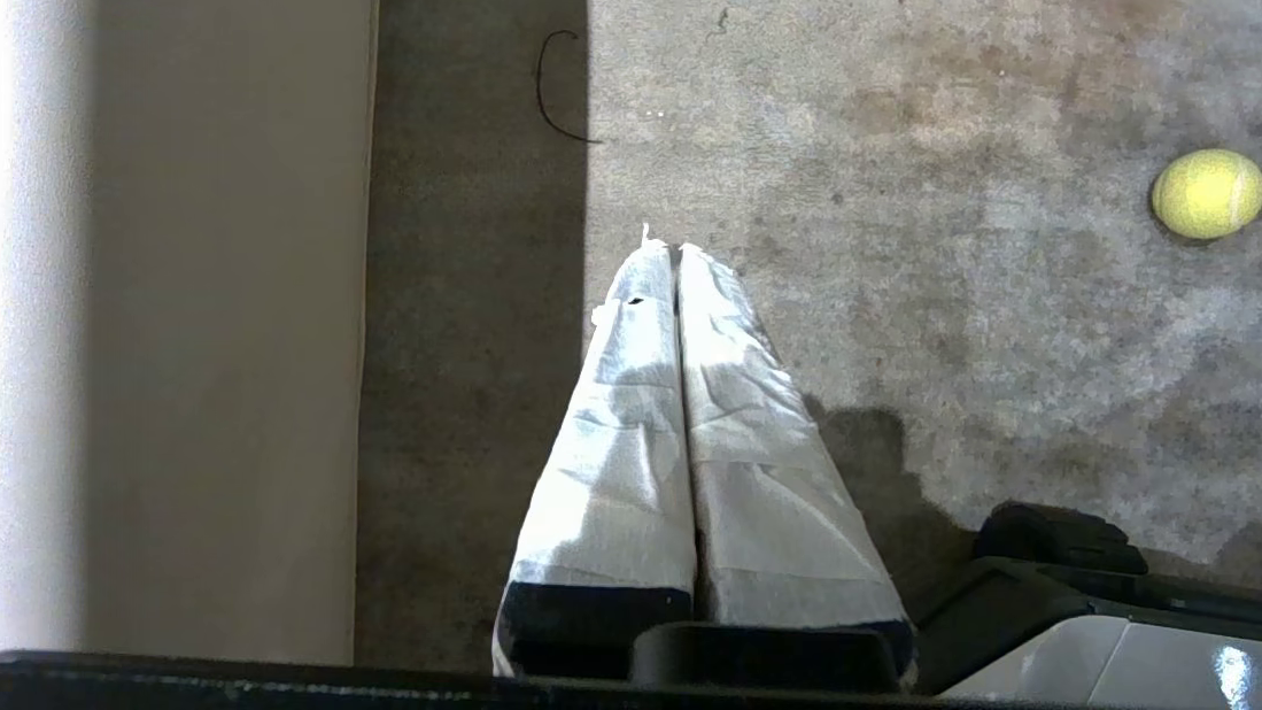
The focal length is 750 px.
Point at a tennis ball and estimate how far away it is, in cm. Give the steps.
Position in the image: (1207, 193)
Edge pixels: (1194, 152), (1222, 237)
Span in the image = √((1222 - 1194)² + (237 - 152)²) = 89 px
Real span ≈ 6.7 cm
Depth = focal length × real span / span in the image = 750 × 6.7 / 89 = 56.5 cm
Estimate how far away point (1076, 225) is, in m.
0.596
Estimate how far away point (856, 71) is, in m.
0.596
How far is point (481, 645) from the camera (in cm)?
61.0
